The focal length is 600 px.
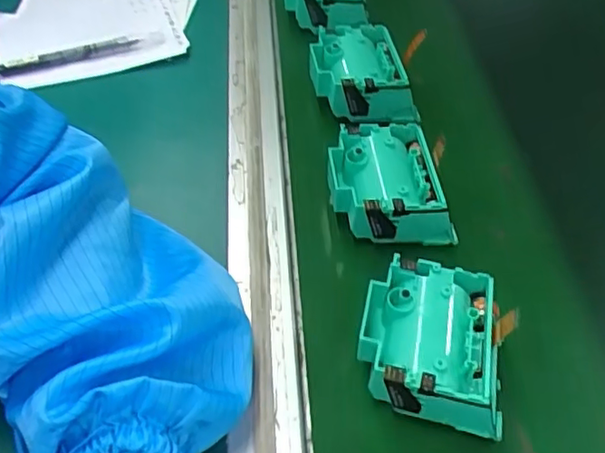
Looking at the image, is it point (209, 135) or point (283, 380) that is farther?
point (209, 135)

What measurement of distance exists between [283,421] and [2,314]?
0.463ft

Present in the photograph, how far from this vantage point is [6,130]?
292mm

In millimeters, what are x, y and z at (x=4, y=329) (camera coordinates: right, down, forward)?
(-125, 43, 253)

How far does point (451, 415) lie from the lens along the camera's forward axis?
29.5cm

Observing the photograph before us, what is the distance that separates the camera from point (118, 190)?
33.5 cm

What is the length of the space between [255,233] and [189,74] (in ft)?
0.606

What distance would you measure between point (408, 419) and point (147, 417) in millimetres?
135

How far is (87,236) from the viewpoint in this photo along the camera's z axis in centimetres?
29.8

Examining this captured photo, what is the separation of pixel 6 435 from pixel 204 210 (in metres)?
0.176

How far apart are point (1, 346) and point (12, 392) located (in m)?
0.030

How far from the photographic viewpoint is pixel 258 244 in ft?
1.256

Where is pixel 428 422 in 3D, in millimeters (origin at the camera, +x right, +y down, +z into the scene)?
(64, 99, 305)

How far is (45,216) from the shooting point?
0.930 feet

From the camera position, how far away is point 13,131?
0.969 ft

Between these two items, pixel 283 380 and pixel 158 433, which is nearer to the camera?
pixel 158 433

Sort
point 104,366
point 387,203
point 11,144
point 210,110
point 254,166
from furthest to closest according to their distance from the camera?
point 210,110 → point 254,166 → point 387,203 → point 11,144 → point 104,366

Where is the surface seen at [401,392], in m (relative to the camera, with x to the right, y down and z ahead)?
(0.048, 0.080, 0.290)

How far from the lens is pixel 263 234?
1.273ft

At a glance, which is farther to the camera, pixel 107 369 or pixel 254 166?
pixel 254 166

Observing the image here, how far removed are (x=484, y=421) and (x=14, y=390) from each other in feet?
0.712

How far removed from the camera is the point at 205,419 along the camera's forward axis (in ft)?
0.862

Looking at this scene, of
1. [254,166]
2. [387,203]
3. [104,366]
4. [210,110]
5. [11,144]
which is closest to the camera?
[104,366]
